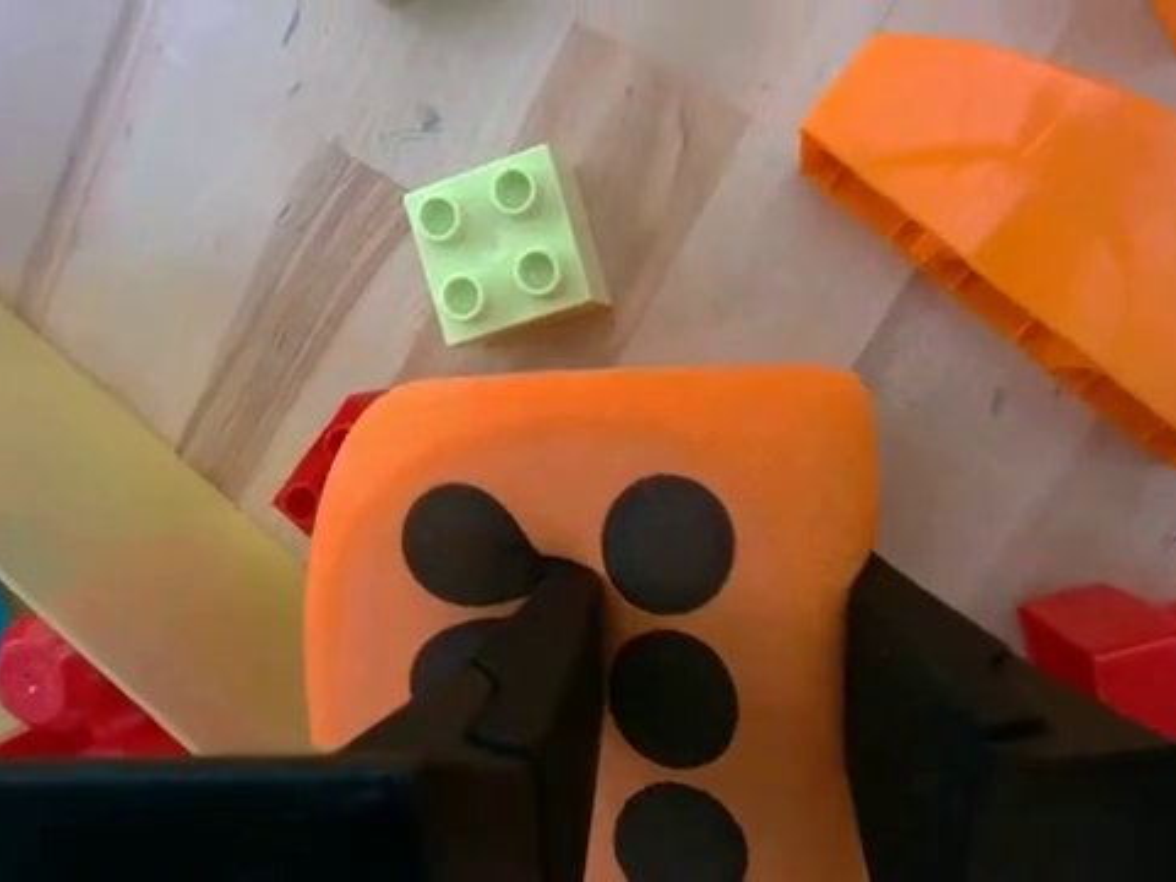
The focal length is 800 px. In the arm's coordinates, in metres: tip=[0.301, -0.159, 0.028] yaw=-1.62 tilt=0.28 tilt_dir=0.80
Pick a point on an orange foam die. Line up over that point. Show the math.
Orange foam die: pixel (589, 527)
Going straight down, the gripper lands at: (705, 588)
Error right in the image ≈ -0.012 m
Error up in the image ≈ 0.012 m
Image right, in the arm's axes = (cos(yaw), sin(yaw)) = (cos(-1.62), sin(-1.62)) = (-0.049, -0.999)
Image up, in the arm's axes = (-sin(yaw), cos(yaw)) = (0.999, -0.049)
Move = error right · image right + error up · image up = -0.012 · (-0.049, -0.999) + 0.012 · (0.999, -0.049) = (0.013, 0.011) m
Goal = tip + move = (0.301, -0.159) + (0.013, 0.011) = (0.314, -0.148) m
Distance to move = √(0.013² + 0.011²) = 0.017 m
Lined up to begin with (within 0.02 m)? 0.017 < 0.02, so yes
